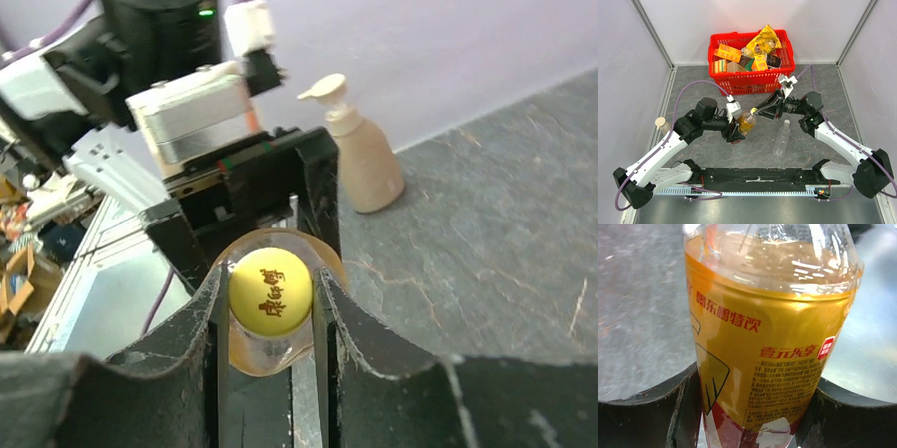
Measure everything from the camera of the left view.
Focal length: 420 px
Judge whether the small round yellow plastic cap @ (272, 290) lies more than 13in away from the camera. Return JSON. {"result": false}
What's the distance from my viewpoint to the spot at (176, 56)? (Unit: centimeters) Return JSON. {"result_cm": 22.6}
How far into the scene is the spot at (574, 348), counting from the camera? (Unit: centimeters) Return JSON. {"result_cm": 39.5}
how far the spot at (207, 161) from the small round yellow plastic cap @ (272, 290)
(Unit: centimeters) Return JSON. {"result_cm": 10.3}
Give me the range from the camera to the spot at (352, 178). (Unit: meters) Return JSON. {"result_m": 0.609}
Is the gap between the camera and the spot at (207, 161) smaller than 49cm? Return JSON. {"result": true}
